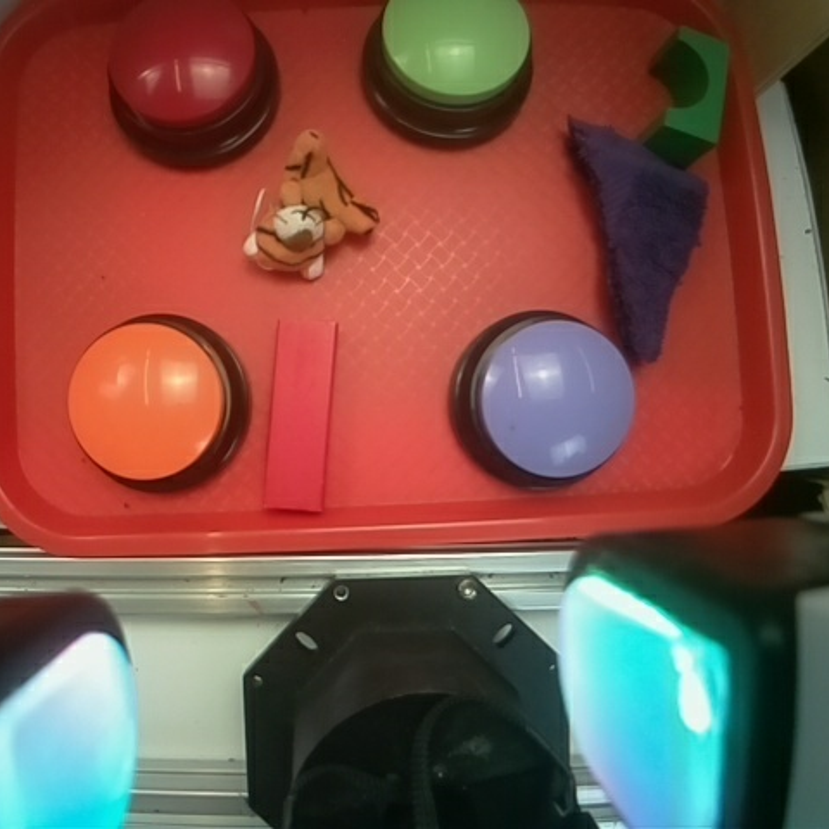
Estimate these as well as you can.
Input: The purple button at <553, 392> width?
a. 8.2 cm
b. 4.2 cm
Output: a
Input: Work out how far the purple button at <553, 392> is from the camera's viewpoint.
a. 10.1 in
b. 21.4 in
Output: a
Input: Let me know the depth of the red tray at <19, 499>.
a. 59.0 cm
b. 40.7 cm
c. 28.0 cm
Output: c
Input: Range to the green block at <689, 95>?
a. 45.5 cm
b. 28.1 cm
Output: b
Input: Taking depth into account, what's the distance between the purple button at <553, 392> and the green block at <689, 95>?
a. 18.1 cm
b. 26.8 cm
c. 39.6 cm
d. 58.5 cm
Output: a
